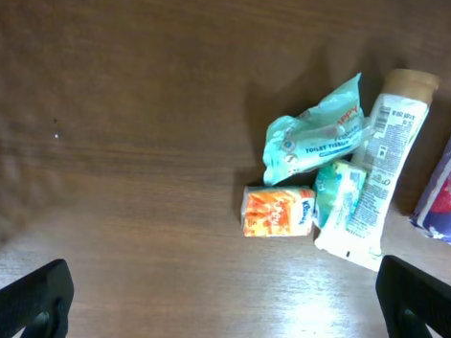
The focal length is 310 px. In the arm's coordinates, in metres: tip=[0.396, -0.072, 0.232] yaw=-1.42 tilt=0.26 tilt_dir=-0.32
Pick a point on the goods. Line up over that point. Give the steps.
Goods: pixel (278, 213)
Going straight down, the gripper lands at: (198, 146)
Error right in the picture ≈ 0.082 m
Error up in the picture ≈ -0.067 m
Picture right, in the arm's axes = (cos(yaw), sin(yaw)) = (cos(-1.42), sin(-1.42)) = (0.150, -0.989)
Picture up, in the arm's axes = (-sin(yaw), cos(yaw)) = (0.989, 0.150)
Move = error right · picture right + error up · picture up = 0.082 · (0.150, -0.989) + (-0.067) · (0.989, 0.150) = (-0.054, -0.091) m
Goal = tip + move = (0.396, -0.072) + (-0.054, -0.091) = (0.342, -0.163) m
Distance to move = √((-0.054)² + (-0.091)²) = 0.106 m
Lined up before the move (within 0.02 m)? 0.106 ≥ 0.02, so no
